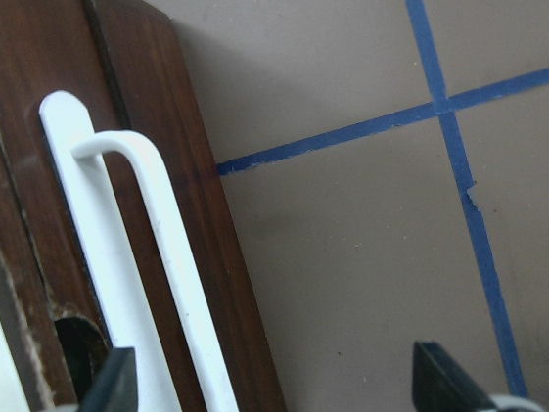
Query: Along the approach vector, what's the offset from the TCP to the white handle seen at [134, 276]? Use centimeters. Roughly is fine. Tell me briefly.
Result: Still 3 centimetres.
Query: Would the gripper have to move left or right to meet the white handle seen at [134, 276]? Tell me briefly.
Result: Looks like left.
